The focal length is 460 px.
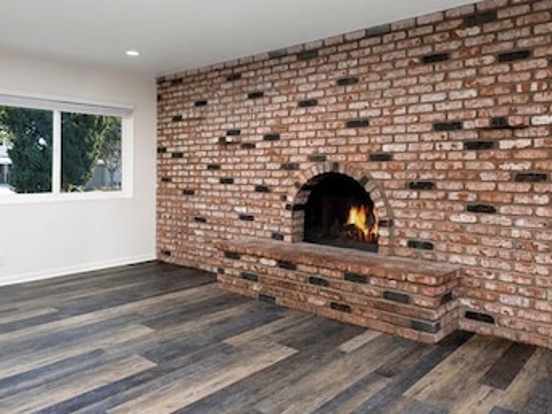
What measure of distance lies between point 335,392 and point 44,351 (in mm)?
1797

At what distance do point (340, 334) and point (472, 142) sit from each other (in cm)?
164

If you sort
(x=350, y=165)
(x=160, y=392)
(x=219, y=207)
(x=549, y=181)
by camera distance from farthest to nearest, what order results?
1. (x=219, y=207)
2. (x=350, y=165)
3. (x=549, y=181)
4. (x=160, y=392)

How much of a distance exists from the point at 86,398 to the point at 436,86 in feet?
10.0

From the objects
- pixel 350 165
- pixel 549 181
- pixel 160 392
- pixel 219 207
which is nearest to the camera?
pixel 160 392

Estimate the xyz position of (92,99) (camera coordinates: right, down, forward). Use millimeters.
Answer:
(-2050, -1208, 5084)

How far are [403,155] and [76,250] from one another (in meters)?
3.60

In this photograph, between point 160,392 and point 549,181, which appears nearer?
point 160,392

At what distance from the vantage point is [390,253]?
3.75 m

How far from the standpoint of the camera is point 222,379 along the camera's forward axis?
254 centimetres

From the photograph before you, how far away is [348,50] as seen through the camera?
3932 mm

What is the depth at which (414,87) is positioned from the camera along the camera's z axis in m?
3.57

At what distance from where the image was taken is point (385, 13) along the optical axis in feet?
11.3

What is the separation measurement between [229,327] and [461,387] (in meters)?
1.56

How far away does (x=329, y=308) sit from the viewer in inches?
144

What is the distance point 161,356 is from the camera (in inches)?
111

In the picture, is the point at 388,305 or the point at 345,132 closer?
the point at 388,305

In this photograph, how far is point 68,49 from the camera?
430cm

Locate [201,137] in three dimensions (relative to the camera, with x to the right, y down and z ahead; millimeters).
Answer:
(-839, -786, 5192)

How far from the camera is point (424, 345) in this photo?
122 inches

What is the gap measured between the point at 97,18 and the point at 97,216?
8.06 ft

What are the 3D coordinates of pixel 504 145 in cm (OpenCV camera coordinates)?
(154, -42, 318)

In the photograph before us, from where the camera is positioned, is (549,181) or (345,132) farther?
(345,132)
